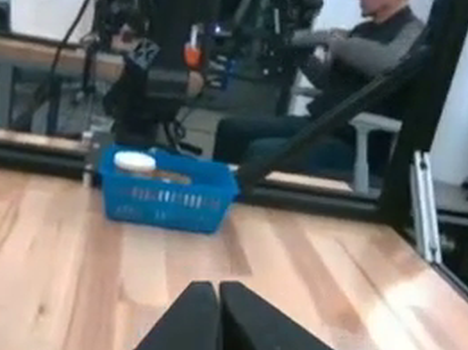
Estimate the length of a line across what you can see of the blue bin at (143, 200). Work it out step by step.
True span ≈ 14.3 cm
Edges: (103, 180), (232, 199)
Span in pixels = √((232 - 103)² + (199 - 180)²) = 130 px
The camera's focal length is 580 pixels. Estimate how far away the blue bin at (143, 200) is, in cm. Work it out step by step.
Distance = focal length × true span / span in pixels = 580 × 14.3 / 130 = 63.8 cm
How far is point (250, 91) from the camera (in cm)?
289.6
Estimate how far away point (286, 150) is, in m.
0.778
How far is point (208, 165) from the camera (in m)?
0.726
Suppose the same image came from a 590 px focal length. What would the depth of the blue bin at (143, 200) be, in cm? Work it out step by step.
Distance = focal length × true span / span in pixels = 590 × 14.3 / 130 = 64.9 cm
